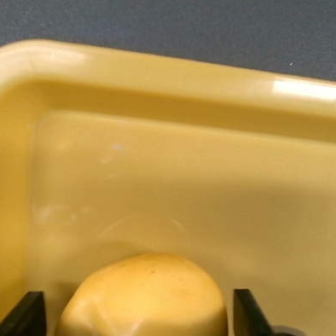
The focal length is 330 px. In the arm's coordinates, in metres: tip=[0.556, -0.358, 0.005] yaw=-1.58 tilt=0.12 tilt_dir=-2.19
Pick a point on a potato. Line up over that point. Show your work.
Potato: pixel (142, 320)
Spot straight below the gripper: (140, 312)
Error right in the image ~ -0.001 m
Error up in the image ~ 0.018 m (measured in the arm's xy plane; from this camera angle, the point appears below the landing spot)
Image right, in the arm's axes = (cos(yaw), sin(yaw)) = (cos(-1.58), sin(-1.58)) = (-0.009, -1.000)
Image up, in the arm's axes = (-sin(yaw), cos(yaw)) = (1.000, -0.009)
Move = error right * image right + error up * image up = -0.001 * (-0.009, -1.000) + 0.018 * (1.000, -0.009) = (0.018, 0.001) m
Goal = tip + move = (0.556, -0.358) + (0.018, 0.001) = (0.574, -0.357) m
Length of the move = sqrt(0.018**2 + 0.001**2) = 0.018 m
Lined up already (within 0.02 m)? 0.018 < 0.02, so yes
